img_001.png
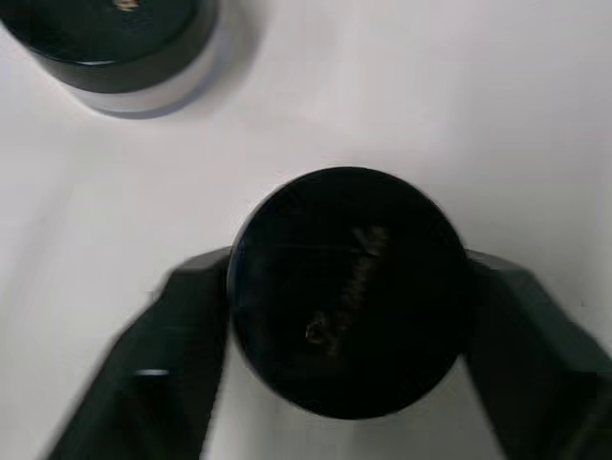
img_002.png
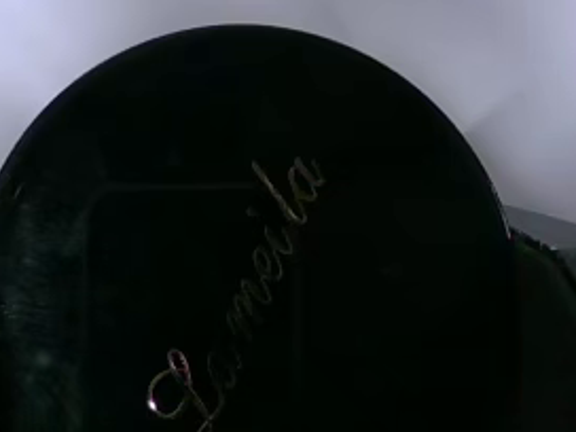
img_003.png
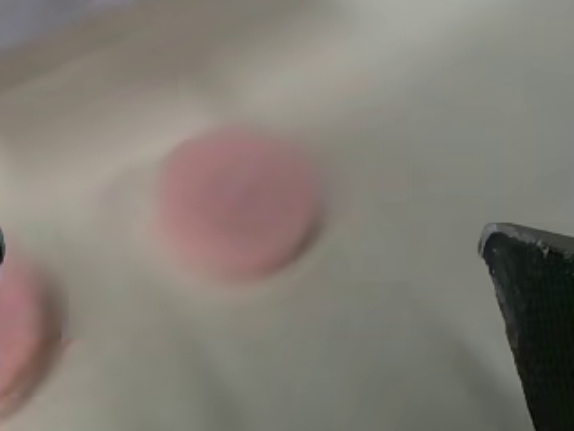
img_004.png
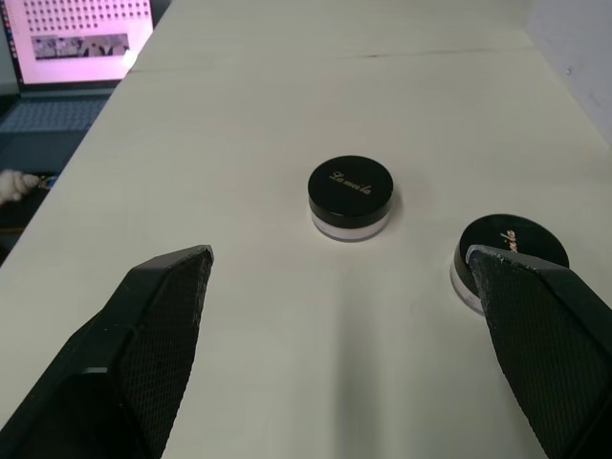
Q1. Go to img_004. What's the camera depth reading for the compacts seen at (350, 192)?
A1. The camera is 229mm from the compacts seen at (350, 192).

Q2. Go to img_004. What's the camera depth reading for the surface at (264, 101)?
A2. It's 350mm away.

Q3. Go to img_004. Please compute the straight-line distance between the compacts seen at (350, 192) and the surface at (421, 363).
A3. Around 103mm.

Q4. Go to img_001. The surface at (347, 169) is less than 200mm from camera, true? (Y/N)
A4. Y

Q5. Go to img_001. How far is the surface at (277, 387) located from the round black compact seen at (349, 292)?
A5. Around 23mm, point to point.

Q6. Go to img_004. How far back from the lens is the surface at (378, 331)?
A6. The surface at (378, 331) sits about 195mm away.

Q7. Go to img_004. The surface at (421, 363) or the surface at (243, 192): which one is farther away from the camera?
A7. The surface at (243, 192) lies farther out.

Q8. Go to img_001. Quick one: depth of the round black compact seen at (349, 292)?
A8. Estimated at 73mm.

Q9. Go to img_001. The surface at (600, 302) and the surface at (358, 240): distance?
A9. About 87mm apart.

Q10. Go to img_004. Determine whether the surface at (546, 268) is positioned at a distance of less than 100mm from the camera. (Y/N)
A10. Y

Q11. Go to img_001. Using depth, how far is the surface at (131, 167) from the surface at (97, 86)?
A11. Just about 24mm.

